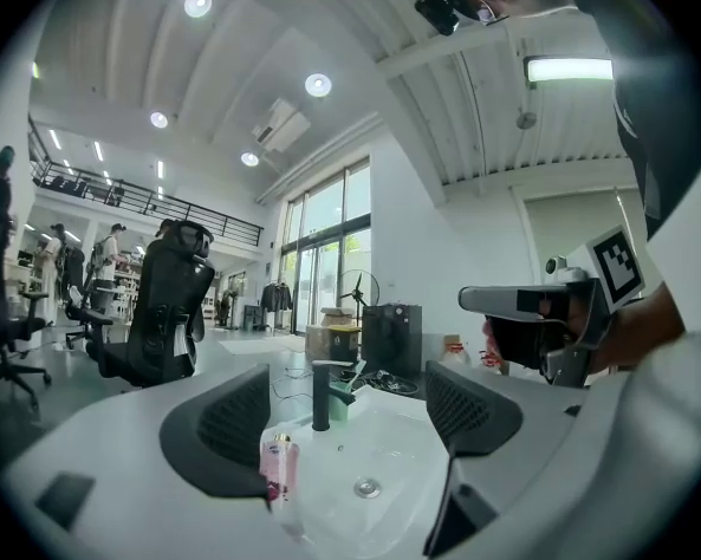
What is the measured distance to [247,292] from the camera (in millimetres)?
6028

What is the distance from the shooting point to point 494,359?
1.438 metres

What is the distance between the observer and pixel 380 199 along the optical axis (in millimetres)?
3319

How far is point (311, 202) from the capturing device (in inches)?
208.11

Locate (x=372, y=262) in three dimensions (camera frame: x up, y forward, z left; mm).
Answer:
(315, 3256, -412)

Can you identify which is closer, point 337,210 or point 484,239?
point 484,239

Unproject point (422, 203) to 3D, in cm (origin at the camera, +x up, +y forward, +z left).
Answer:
(128.1, 275.4, -120.9)

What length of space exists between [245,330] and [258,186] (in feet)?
16.613

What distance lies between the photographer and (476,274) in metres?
2.164

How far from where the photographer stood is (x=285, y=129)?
367.2 cm

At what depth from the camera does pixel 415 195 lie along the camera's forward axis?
9.346 feet

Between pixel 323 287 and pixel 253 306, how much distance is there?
2.771 metres

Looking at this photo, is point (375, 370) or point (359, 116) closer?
point (375, 370)

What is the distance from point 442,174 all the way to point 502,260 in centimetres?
147.5

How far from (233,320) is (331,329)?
4443 mm

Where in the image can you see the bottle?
(278, 466)

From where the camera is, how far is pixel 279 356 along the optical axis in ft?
8.821
